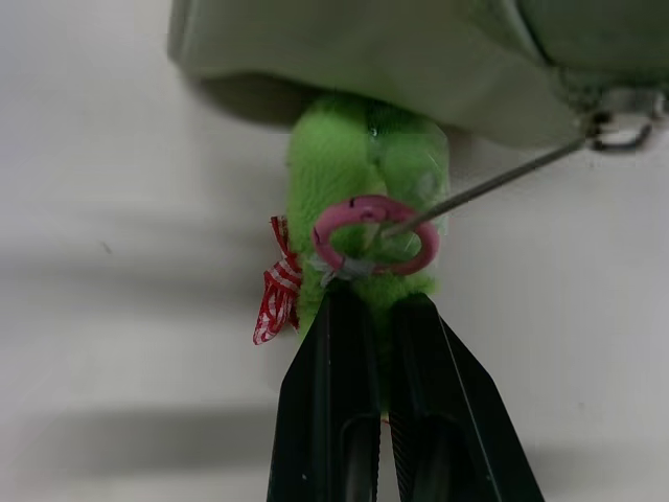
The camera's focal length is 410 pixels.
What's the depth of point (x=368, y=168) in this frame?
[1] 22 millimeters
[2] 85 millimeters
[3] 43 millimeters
[2] 85 millimeters
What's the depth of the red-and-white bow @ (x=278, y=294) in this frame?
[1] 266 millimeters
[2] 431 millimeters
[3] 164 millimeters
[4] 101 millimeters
[4] 101 millimeters
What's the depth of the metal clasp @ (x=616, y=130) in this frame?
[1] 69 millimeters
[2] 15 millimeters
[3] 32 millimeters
[1] 69 millimeters
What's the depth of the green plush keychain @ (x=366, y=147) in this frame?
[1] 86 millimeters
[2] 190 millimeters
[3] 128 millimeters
[1] 86 millimeters
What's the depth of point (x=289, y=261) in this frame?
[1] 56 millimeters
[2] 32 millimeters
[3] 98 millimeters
[3] 98 millimeters
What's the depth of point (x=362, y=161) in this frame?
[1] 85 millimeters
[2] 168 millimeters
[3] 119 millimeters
[1] 85 millimeters
